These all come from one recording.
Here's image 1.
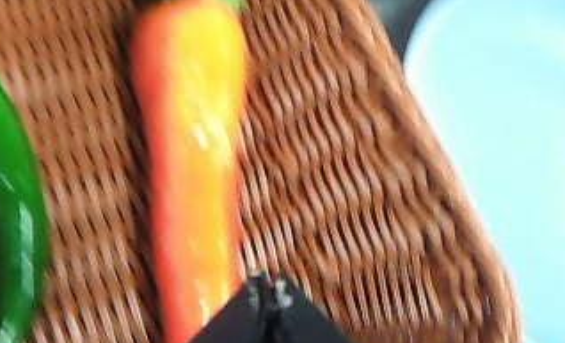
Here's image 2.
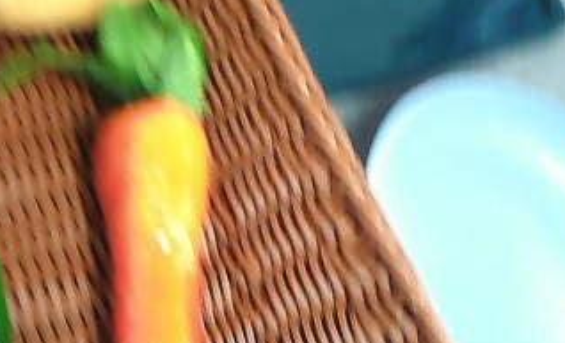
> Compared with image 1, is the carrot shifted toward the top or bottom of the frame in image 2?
bottom
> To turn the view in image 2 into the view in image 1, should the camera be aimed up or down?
down
